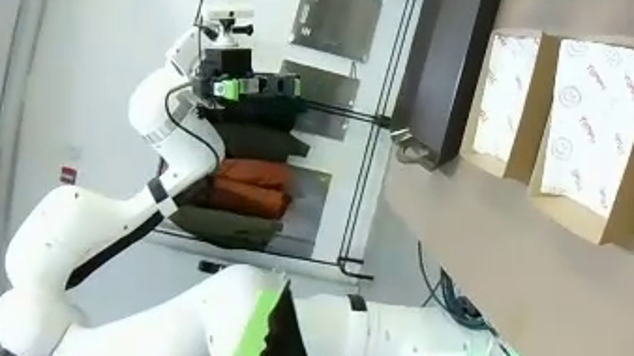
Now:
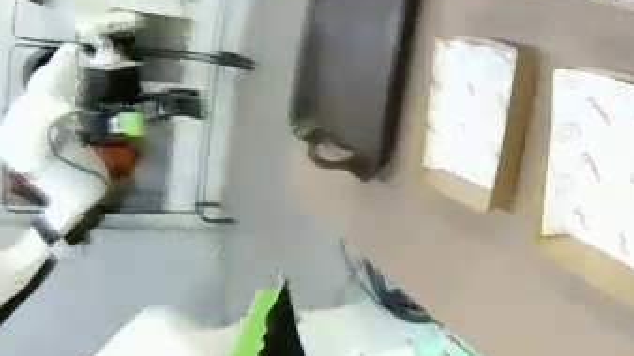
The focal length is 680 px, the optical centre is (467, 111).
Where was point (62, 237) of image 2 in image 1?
[171, 197]
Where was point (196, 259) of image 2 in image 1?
hidden
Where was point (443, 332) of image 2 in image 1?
[495, 339]
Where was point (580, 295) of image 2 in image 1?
[567, 253]
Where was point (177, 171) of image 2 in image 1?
[326, 223]
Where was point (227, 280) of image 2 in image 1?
hidden
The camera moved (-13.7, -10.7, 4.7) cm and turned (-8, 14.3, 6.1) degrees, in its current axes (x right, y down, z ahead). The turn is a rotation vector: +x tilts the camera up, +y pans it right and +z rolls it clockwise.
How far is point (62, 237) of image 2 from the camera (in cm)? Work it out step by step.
Match in image 1: (171, 197)
Lens distortion: too large to triangulate
Depth ~ 82.1 cm
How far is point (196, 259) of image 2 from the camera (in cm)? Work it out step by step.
Match in image 1: hidden, so can't triangulate
Depth ~ 431.3 cm
